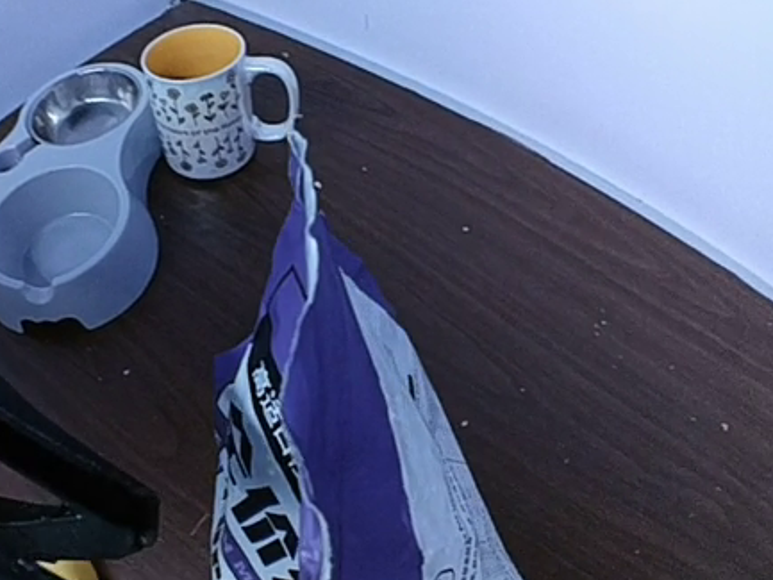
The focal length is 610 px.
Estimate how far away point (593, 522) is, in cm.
36.8
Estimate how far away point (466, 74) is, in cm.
59.4
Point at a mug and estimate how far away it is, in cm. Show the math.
Pixel: (213, 54)
Edge pixels: (155, 113), (295, 78)
Span in pixels = √((295 − 155)² + (113 − 78)²) = 144 px
Real span ≈ 12.2 cm
Distance = focal length × real span ÷ span in pixels = 610 × 12.2 ÷ 144 = 51.7 cm
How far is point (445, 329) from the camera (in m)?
0.457
